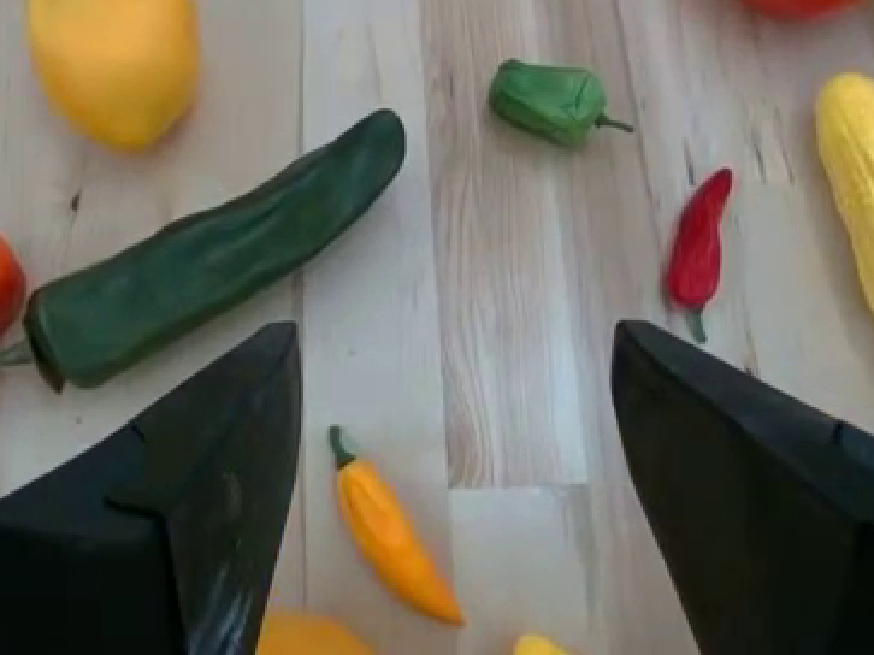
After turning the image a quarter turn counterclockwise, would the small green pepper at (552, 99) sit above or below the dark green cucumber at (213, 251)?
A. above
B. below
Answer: A
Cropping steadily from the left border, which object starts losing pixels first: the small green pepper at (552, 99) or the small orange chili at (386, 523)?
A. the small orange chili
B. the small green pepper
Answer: A
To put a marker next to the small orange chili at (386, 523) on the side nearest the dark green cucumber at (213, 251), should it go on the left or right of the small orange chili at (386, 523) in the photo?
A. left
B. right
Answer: A
